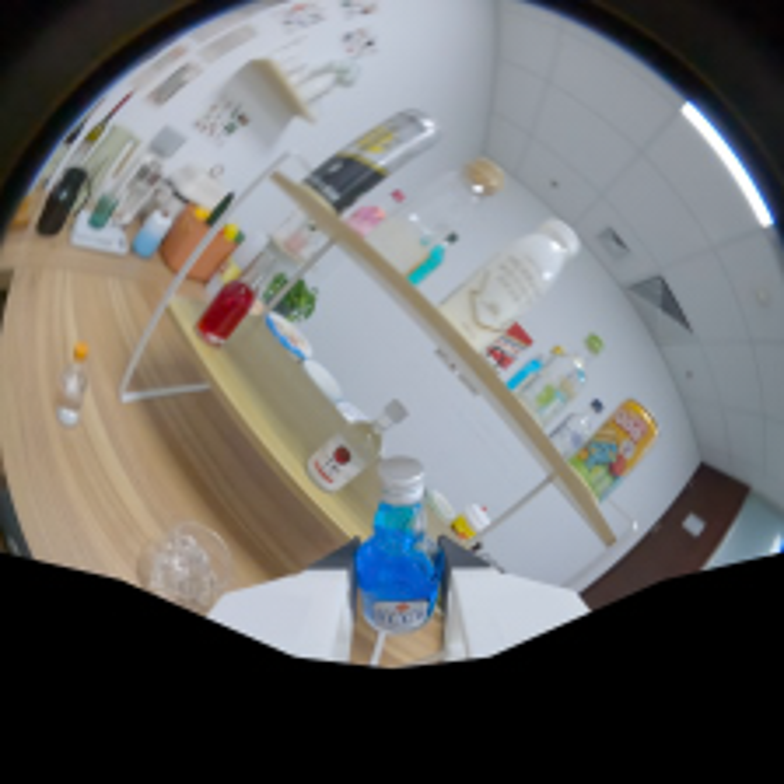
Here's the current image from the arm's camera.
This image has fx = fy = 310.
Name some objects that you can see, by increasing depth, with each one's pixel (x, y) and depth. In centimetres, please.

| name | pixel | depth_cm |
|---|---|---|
| clear glass cup | [190, 568] | 18.4 |
| orange snack canister | [628, 432] | 20.2 |
| wooden shelf | [484, 379] | 20.5 |
| white bottle | [509, 285] | 21.1 |
| black and silver bottle | [341, 180] | 21.8 |
| white bottle | [337, 463] | 24.4 |
| red liquid bottle | [236, 299] | 25.0 |
| white bottle | [568, 435] | 30.9 |
| green plant | [302, 299] | 140.3 |

